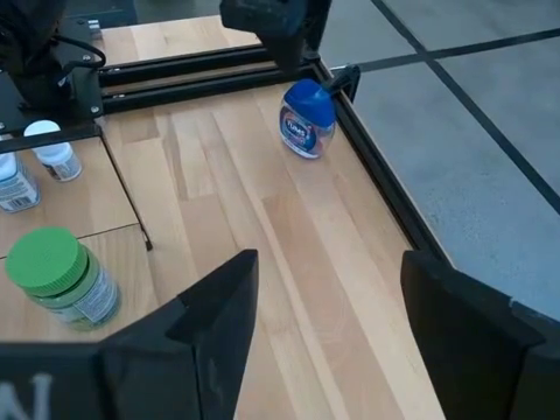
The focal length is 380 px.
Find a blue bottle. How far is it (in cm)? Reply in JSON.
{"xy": [308, 110], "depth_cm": 43.7}
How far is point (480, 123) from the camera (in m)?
1.83
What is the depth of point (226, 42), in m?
0.62
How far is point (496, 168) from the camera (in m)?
1.67
